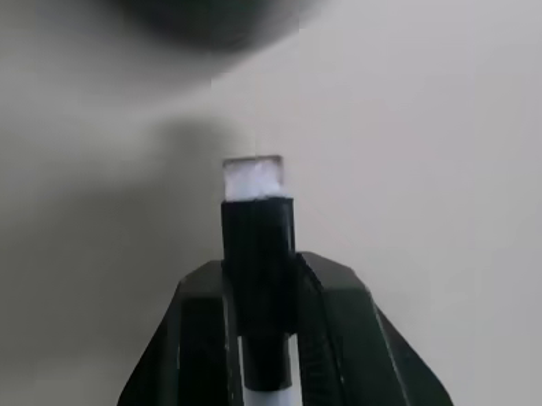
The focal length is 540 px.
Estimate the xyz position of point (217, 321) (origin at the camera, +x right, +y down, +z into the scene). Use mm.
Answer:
(-7, 16, 74)

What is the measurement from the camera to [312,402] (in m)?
0.076

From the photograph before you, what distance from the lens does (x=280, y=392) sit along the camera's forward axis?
97 mm

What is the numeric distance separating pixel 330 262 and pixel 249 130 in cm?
3.7

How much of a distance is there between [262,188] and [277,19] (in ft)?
0.141

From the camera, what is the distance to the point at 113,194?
0.108 m

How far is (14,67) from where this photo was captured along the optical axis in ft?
0.359

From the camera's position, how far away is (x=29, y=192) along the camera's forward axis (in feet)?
0.346

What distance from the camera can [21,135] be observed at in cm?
10.8

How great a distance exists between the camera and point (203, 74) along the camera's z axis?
0.116 meters

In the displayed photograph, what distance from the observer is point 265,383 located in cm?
9.6

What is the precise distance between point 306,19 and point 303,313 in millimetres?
66

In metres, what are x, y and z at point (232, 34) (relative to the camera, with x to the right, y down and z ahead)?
(-0.008, -0.036, 0.118)

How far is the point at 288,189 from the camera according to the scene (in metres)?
0.112

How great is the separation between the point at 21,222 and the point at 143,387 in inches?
2.14

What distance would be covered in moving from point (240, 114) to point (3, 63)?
5.1 cm

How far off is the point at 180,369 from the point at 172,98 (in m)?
0.064

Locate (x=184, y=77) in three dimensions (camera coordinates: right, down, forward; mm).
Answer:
(-18, -26, 115)
